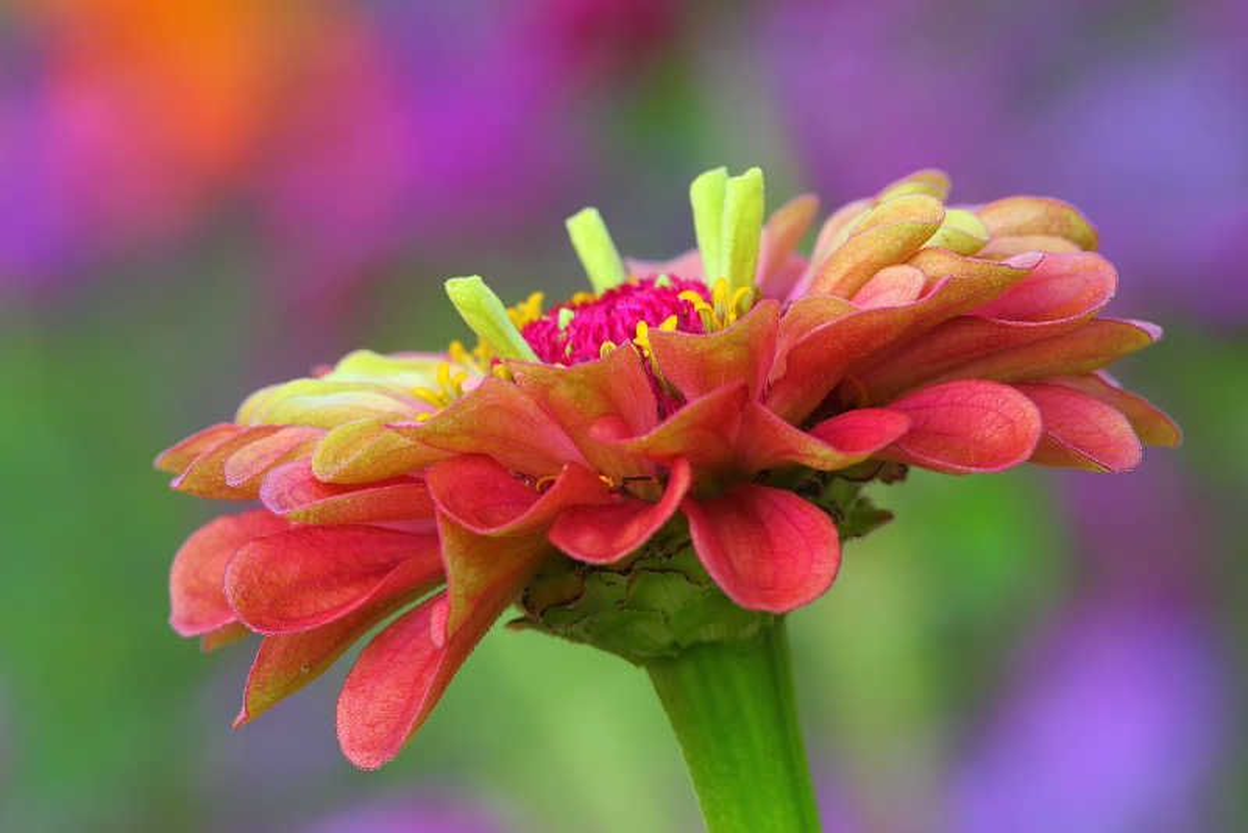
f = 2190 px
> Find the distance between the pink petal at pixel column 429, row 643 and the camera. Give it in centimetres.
15.0 centimetres
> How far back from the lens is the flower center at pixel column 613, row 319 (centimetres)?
17.0 centimetres
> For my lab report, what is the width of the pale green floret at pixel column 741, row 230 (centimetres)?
0.3 centimetres
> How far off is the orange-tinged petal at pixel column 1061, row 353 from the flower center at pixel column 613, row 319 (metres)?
0.035 metres
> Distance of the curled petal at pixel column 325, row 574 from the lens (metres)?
0.152 metres
